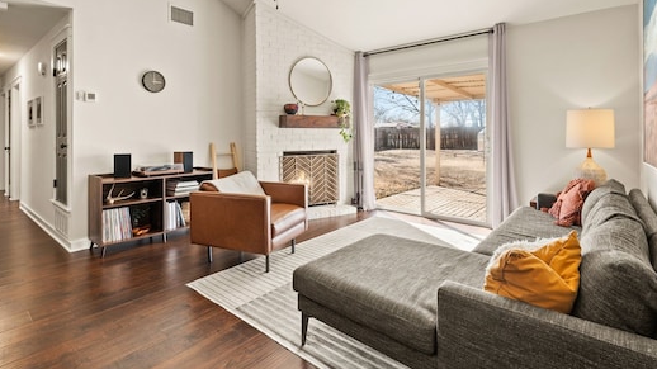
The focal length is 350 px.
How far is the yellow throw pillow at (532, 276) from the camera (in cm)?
120.9
